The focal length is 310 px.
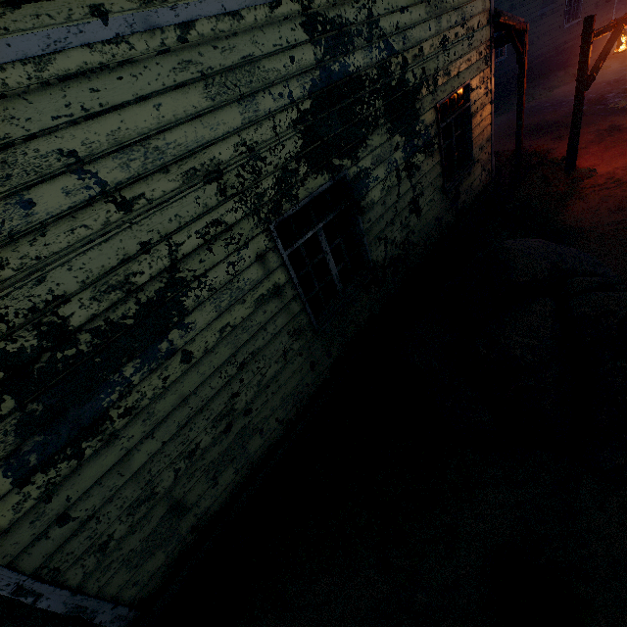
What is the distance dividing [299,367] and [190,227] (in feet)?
7.00

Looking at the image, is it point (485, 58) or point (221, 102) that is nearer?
point (221, 102)

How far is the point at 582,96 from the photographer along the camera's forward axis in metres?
7.54

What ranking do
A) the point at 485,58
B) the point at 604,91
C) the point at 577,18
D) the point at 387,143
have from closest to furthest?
the point at 387,143 → the point at 485,58 → the point at 604,91 → the point at 577,18

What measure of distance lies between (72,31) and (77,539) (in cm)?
358

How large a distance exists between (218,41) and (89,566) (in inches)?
175

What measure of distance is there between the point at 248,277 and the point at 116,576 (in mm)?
2940

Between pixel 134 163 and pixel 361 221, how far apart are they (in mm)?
2854

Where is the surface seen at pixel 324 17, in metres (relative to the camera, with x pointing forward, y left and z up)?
(3.23, -0.12, 3.06)

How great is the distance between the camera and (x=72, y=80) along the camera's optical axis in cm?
196

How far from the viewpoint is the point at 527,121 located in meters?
13.1

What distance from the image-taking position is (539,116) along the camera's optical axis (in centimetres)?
1312

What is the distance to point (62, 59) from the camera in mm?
1905

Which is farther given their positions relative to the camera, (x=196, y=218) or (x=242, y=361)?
(x=242, y=361)

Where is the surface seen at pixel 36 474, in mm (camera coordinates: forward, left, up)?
(2225, 1964, -1144)

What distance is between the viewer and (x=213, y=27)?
8.13ft

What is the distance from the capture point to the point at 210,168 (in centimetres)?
269

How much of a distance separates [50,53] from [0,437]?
241cm

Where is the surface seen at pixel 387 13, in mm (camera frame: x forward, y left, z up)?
(3879, -915, 3715)

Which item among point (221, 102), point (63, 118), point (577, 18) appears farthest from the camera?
point (577, 18)

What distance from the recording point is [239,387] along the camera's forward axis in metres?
3.35

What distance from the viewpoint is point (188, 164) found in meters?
2.56

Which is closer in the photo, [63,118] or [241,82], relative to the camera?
[63,118]
